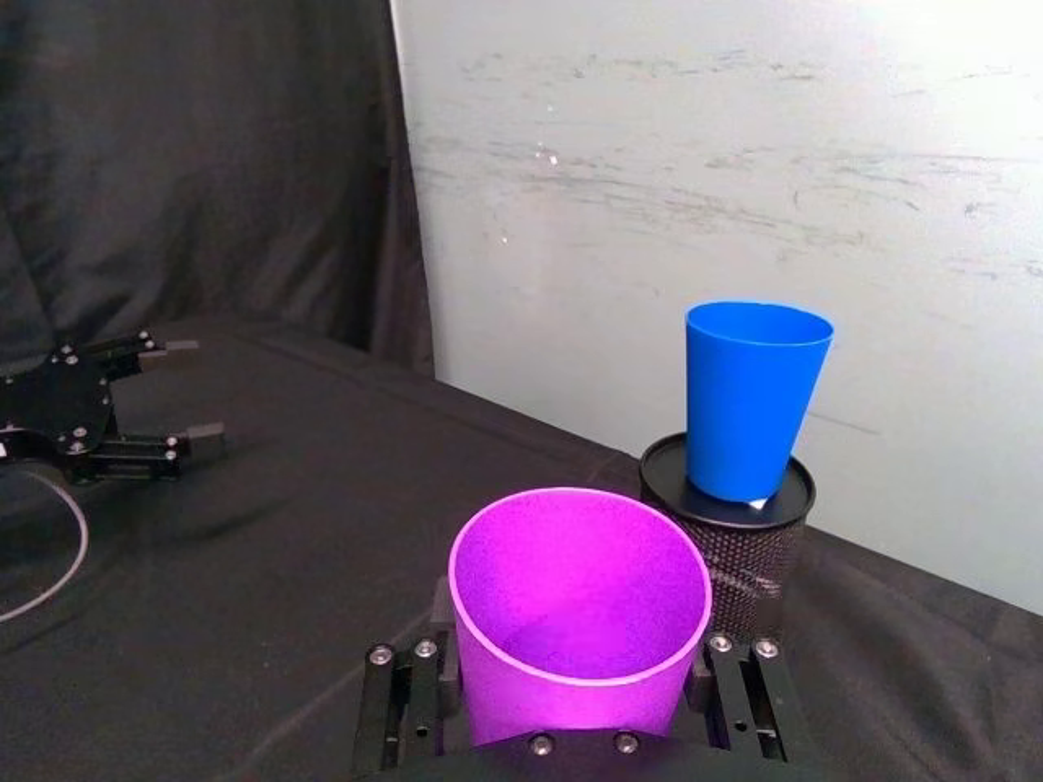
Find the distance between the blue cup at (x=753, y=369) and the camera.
approximately 10.4 inches

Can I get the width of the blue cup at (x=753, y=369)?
approximately 2.0 inches

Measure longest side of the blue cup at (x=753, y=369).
approximately 3.7 inches

